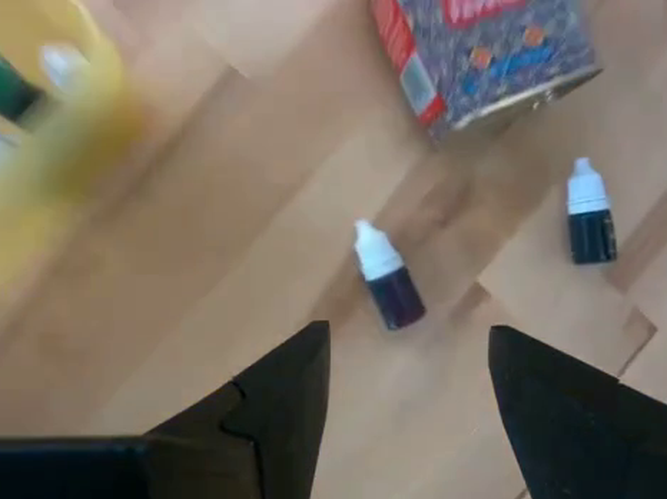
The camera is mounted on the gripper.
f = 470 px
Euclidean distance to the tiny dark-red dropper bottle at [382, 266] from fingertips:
8.8 centimeters
